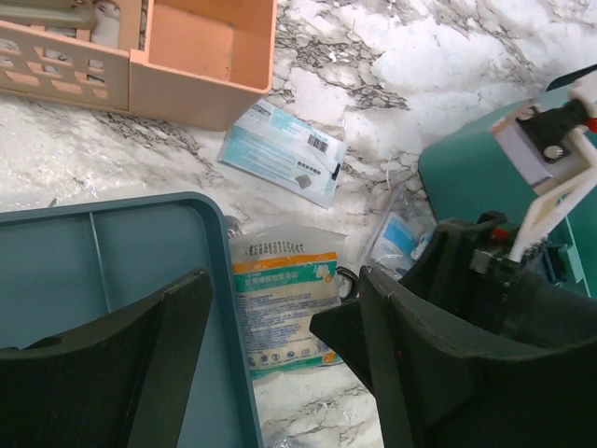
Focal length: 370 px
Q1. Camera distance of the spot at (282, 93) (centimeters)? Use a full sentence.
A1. The camera is separated from the spot at (282, 93) by 29.4 cm.

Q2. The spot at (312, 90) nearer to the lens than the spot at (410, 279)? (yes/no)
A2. no

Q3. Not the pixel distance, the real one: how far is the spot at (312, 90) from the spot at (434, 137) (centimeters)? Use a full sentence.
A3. The Euclidean distance from the spot at (312, 90) to the spot at (434, 137) measures 14.0 cm.

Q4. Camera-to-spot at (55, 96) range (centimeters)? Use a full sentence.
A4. The estimated depth of the spot at (55, 96) from the camera is 21.8 cm.

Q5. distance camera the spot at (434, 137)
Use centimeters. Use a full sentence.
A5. From the viewpoint of this photo, the spot at (434, 137) is 36.6 cm away.

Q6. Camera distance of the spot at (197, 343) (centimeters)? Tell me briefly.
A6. The spot at (197, 343) is at a depth of 12.9 cm.

